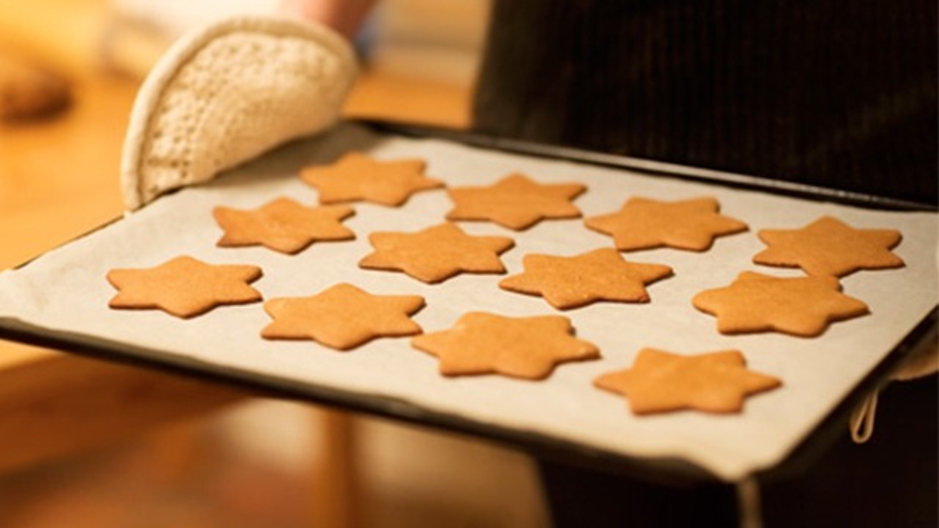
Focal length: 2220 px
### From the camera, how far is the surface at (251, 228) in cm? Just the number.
114.8

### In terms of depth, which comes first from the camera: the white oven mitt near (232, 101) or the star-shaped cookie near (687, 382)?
star-shaped cookie

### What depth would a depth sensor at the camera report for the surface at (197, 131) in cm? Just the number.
120.0

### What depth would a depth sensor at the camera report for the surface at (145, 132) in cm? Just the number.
119.1

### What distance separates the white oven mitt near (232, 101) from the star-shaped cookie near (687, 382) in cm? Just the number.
36.8

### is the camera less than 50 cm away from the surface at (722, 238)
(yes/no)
No

